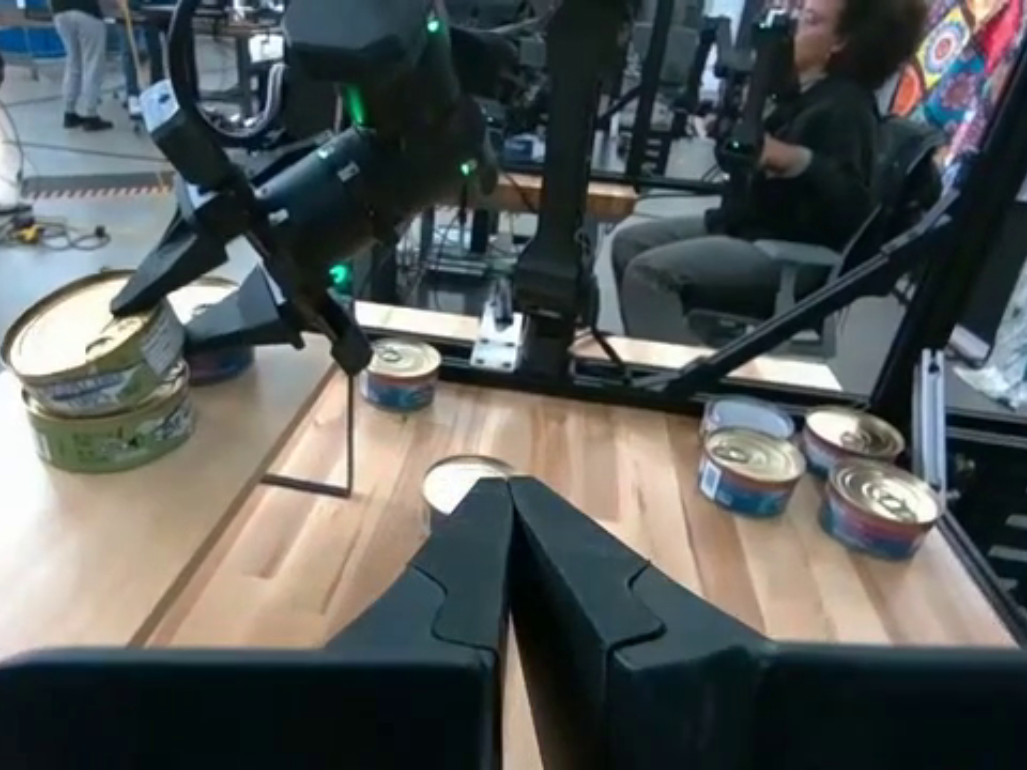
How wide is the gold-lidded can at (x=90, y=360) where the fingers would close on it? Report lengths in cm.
To fit around the gold-lidded can at (x=90, y=360), the fingers should spread 6.8 cm.
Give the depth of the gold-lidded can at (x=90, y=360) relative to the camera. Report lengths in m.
In this image, the depth of the gold-lidded can at (x=90, y=360) is roughly 0.338 m.
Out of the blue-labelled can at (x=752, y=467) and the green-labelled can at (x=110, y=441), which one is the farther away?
Measured from the camera, the farther of the blue-labelled can at (x=752, y=467) and the green-labelled can at (x=110, y=441) is the blue-labelled can.
